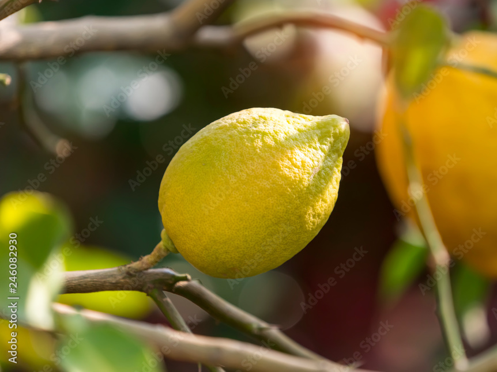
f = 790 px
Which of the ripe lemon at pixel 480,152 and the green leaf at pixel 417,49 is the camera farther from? The ripe lemon
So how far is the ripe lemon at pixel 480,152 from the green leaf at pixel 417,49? Approximately 7.7 centimetres
